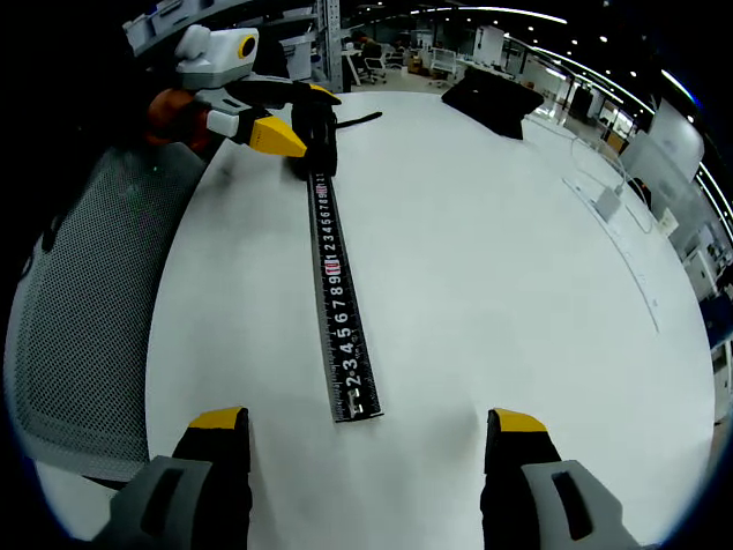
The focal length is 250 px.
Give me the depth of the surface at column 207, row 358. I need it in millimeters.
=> ~145 millimeters
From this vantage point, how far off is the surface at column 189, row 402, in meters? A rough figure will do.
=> ~0.13 meters
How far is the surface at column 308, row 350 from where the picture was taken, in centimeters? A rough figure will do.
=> ~15 centimeters
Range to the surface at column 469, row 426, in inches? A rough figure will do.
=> ~5 inches
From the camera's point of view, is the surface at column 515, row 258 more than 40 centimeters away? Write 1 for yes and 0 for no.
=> 0
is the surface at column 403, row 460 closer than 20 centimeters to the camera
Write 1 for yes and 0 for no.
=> 1
